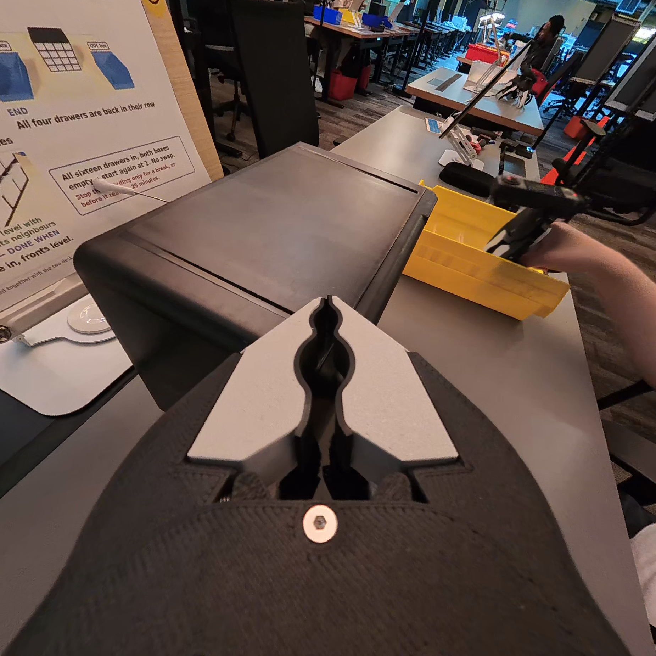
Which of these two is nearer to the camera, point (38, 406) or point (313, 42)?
point (38, 406)

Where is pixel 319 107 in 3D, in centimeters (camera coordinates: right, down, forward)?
(-9.9, -279.1, 359.3)

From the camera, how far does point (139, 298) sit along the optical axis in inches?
5.89

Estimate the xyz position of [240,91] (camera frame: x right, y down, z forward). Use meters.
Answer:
(-0.958, -2.596, 3.121)

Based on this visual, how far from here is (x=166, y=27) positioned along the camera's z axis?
0.854 ft

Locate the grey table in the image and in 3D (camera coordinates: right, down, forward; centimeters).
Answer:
(486, 371), at (24.2, 6.7, 43.3)

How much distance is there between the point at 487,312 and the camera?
1.722ft

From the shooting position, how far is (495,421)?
380 mm

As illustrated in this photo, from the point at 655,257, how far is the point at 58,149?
397.0 centimetres

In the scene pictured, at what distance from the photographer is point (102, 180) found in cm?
23.4

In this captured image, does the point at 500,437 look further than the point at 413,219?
No

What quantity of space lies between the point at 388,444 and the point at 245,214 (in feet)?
0.60

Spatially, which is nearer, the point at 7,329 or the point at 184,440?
the point at 184,440

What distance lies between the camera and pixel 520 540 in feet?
0.17

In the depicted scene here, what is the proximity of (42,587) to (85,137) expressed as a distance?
344mm

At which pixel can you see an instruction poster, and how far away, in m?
[81,132], 0.220 m

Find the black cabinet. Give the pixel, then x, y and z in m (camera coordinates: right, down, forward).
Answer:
(276, 220), at (-0.036, -0.075, 0.200)

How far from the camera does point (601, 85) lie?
2.61m

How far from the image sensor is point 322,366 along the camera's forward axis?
137 mm

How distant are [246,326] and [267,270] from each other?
4.3 cm
